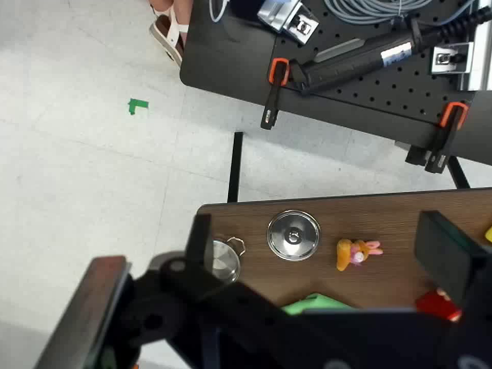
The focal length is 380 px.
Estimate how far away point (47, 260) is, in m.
1.612
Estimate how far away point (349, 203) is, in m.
0.672
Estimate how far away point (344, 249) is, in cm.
64.9
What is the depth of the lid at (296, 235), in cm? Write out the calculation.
Actual span ≈ 9.5 cm
Endpoints: (267, 230), (318, 240)
Apparent span = sqrt((318 - 267)^2 + (240 - 230)^2) = 52 px
Depth = focal length * actual span / apparent span = 380 * 9.5 / 52 = 69.4 cm
